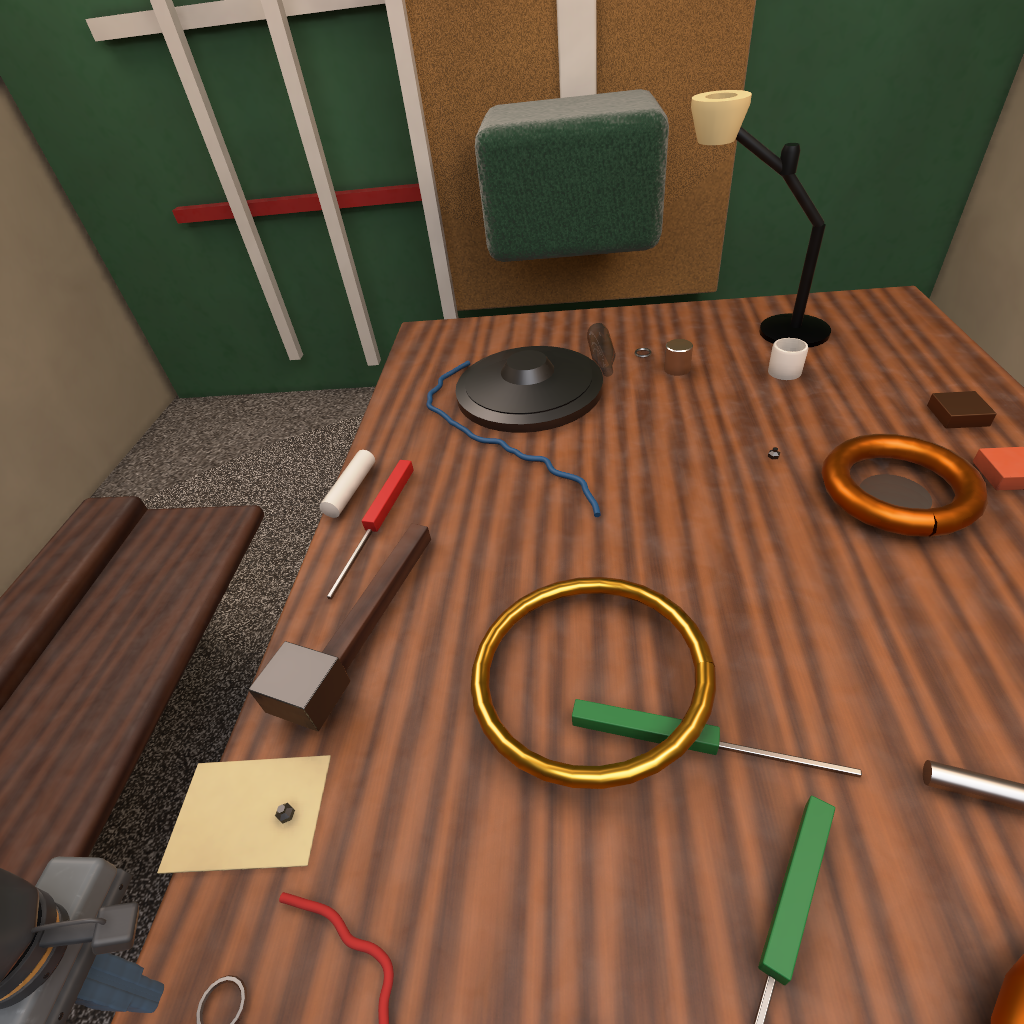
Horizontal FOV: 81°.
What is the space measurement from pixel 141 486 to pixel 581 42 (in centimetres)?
239.5

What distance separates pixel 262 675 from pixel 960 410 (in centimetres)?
129.1

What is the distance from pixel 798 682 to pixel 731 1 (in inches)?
80.98

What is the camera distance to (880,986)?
56.1 cm

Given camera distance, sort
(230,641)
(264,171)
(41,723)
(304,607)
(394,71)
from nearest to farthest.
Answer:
(304,607), (41,723), (230,641), (394,71), (264,171)

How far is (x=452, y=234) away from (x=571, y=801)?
2.16 m

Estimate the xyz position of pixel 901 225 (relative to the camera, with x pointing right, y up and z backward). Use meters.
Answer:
(1.555, 1.144, -2.386)

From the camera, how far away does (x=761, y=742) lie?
29.09 inches

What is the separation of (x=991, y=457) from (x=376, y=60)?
2267mm

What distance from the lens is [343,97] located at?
7.197ft

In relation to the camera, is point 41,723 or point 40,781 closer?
point 40,781

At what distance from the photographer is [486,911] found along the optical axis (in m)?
0.64

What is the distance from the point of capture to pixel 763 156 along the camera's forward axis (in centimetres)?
120.4

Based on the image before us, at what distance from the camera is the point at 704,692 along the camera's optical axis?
735 mm

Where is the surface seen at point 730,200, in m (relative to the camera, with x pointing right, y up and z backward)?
(0.862, 1.229, -2.358)

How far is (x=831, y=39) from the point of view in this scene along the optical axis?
2.01m

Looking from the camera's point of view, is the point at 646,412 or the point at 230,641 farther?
the point at 230,641

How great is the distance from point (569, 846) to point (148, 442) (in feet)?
9.58

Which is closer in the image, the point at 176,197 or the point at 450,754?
the point at 450,754

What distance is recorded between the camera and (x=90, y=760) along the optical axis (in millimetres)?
1120

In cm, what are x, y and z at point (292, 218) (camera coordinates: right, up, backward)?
(-91.6, 122.5, -249.4)

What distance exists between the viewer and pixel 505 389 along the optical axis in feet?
4.32

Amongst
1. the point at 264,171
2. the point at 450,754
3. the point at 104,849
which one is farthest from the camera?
the point at 264,171
